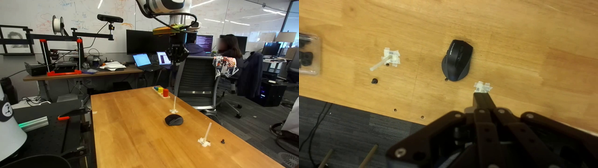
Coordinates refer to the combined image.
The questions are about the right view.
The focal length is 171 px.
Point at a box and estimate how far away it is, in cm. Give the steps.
Pixel: (317, 56)
Endpoints: (310, 33), (310, 74)
Apparent size = 74 − 33 = 41 px
Actual size ≈ 10.8 cm
Distance from the camera = focal length × actual size ÷ apparent size = 171 × 10.8 ÷ 41 = 45.0 cm
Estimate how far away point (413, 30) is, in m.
0.421
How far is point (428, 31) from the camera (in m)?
0.419
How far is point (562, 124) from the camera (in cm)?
11.1
